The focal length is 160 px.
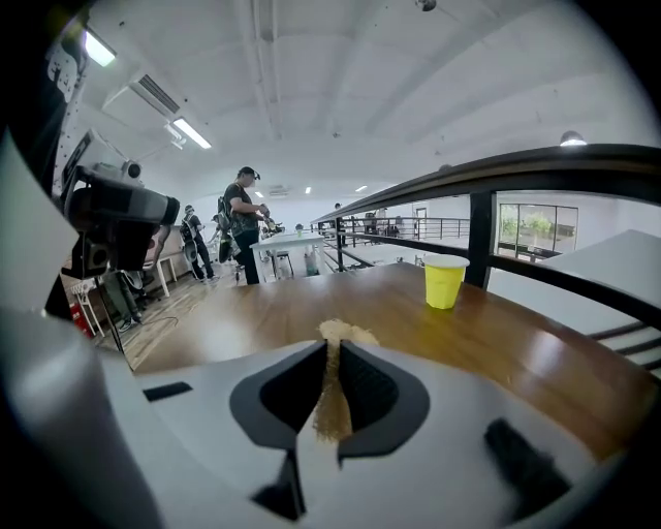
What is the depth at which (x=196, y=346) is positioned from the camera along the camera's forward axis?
168 millimetres

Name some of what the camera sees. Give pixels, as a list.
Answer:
- tan sponge (342, 334)

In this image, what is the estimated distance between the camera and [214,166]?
3063 mm

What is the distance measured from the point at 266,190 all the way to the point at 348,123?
2714mm

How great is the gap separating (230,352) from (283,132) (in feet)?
14.851

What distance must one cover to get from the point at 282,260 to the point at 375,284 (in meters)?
3.132

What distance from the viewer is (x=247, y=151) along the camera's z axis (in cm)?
311.6

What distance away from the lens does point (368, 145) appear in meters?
3.532

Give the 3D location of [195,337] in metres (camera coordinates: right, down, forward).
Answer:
(-0.219, 0.118, 0.187)

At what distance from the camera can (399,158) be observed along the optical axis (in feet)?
12.568

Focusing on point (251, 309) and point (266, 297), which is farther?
point (266, 297)

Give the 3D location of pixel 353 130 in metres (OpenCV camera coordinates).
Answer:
(0.565, -3.465, 3.284)

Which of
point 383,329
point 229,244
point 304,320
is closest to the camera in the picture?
point 383,329

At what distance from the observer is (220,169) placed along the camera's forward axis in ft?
10.357

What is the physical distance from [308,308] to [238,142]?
464.9cm

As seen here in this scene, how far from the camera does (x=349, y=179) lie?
4.069 m

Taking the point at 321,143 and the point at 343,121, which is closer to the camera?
the point at 343,121

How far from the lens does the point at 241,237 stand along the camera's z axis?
1.530 meters
